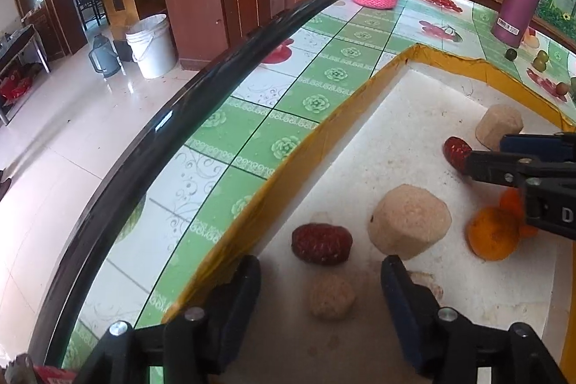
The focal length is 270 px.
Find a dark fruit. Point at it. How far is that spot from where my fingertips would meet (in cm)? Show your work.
Where the fingertips would meet: at (318, 261), depth ≈ 13.1 cm
Dark fruit: at (322, 244), depth ≈ 12.6 cm
Forward = object depth − fingertip depth = 12.6 − 13.1 = -0.5 cm
Right of the fingertips ≈ 0.2 cm
Down from the fingertips ≈ -1.0 cm
Total distance = √(forward² + right² + down²) = √((-0.5)² + 0.2² + (-1.0)²) = 1.1 cm
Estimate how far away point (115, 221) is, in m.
0.134
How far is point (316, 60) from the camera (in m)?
0.242
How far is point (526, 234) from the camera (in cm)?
13.6
